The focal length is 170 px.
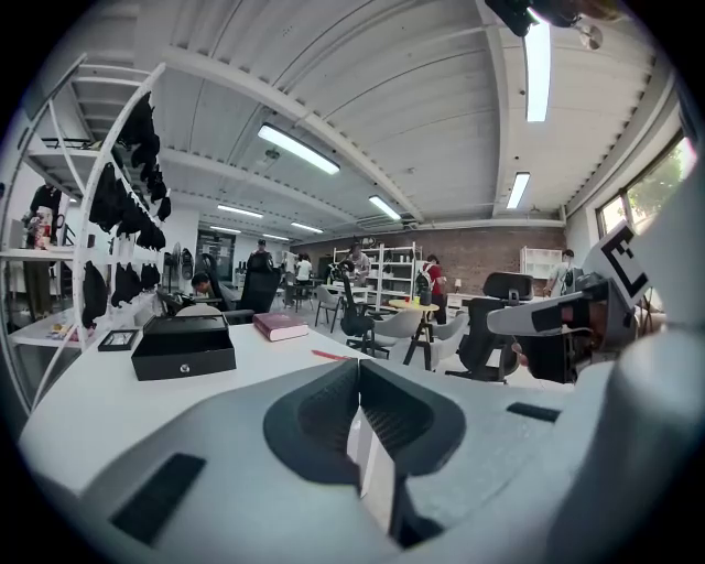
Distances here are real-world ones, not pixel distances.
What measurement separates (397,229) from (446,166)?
2.59m

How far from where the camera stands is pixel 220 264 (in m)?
4.56

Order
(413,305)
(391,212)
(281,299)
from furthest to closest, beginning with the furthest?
(281,299) > (391,212) > (413,305)

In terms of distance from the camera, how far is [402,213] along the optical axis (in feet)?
13.89

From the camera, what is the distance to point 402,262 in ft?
14.24

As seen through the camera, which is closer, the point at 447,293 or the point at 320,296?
the point at 320,296

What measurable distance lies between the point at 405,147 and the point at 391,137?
0.28m

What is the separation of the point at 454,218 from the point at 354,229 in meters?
3.07

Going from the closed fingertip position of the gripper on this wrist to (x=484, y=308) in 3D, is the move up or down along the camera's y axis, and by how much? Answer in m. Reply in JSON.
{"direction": "down", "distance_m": 0.153}

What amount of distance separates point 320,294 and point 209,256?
179.8 cm

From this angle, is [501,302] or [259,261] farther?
[259,261]

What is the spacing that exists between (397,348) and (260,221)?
525.4cm

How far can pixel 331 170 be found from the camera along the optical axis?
214.7 centimetres

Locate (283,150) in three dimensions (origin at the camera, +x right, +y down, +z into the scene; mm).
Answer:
(-1113, -2004, 2093)

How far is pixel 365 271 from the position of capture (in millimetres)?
3281

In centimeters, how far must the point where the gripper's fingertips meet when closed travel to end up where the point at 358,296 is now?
326.3

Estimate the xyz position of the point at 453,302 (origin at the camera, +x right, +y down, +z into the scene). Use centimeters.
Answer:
(249.6, 60.6, 384.7)

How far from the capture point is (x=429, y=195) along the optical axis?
322.3cm

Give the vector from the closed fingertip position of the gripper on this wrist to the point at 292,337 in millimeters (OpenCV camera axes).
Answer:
(-234, 161, 451)

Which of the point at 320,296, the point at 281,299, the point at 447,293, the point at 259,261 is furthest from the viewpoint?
the point at 281,299

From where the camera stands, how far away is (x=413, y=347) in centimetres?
96.0

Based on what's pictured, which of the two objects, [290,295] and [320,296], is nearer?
[320,296]

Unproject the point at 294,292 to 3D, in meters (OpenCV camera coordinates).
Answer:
(-1.605, 0.369, 4.256)

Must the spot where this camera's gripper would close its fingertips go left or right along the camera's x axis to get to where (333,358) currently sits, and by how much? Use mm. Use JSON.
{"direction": "left", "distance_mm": 70}

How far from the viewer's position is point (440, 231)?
4199 millimetres

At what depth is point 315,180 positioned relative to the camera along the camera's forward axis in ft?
9.90

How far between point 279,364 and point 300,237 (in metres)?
5.55
